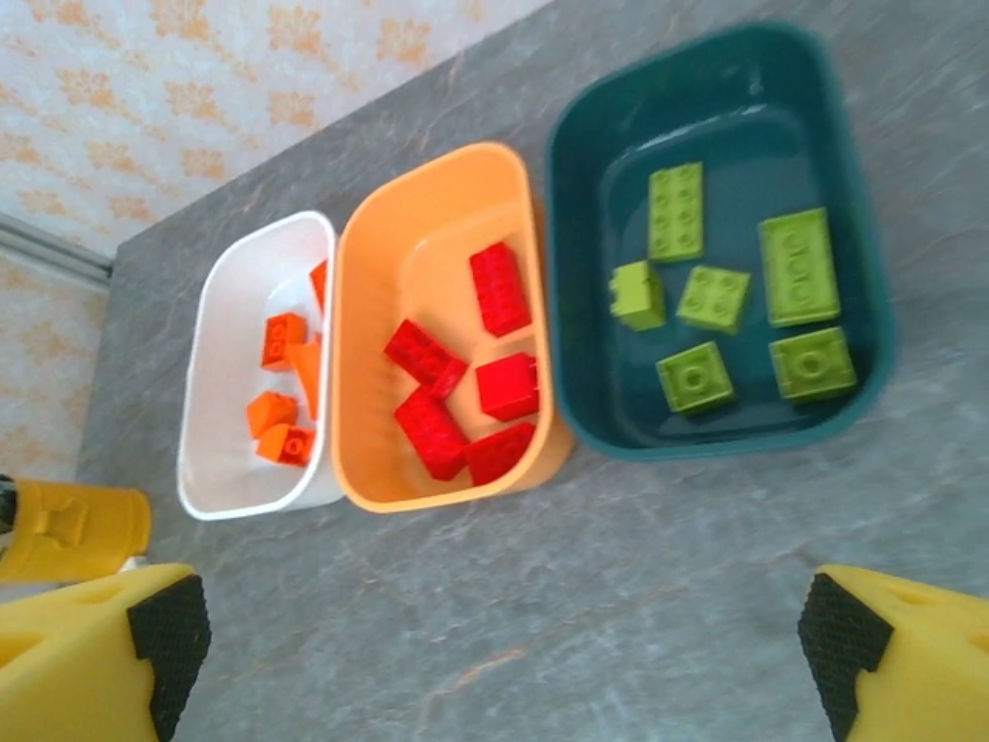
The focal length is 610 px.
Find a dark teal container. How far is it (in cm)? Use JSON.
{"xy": [744, 101], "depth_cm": 38.2}
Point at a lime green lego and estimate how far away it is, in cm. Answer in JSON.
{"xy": [801, 289], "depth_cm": 33.4}
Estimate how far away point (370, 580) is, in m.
0.441
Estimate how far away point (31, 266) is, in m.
0.774
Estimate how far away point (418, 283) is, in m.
0.496
